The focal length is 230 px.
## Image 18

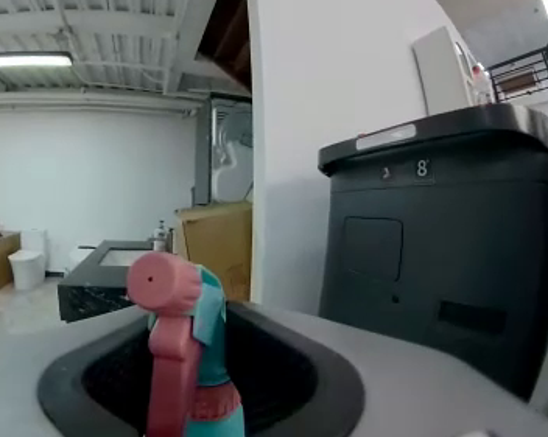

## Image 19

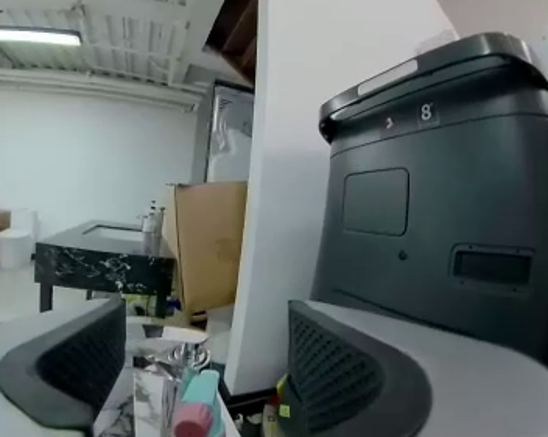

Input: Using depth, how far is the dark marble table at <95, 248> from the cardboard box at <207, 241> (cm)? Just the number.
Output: 41.1
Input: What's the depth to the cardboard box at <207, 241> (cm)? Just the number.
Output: 78.9
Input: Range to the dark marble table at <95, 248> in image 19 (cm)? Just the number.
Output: 67.9
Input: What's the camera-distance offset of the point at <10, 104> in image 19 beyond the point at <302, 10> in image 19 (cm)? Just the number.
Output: 88.1
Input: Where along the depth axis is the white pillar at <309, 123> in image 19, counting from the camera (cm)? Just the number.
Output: 80.9
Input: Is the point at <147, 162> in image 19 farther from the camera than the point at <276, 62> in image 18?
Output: Yes
